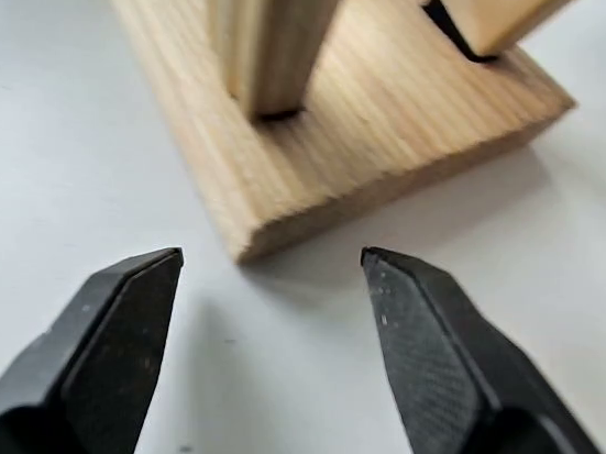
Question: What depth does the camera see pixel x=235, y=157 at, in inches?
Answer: 3.8

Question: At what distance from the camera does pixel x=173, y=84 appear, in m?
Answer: 0.109

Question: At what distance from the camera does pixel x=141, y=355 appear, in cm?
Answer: 7.0

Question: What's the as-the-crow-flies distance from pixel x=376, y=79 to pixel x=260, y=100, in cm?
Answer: 5.0

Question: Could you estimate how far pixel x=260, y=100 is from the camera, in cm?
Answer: 9.9

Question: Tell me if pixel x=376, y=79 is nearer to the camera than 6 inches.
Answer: Yes

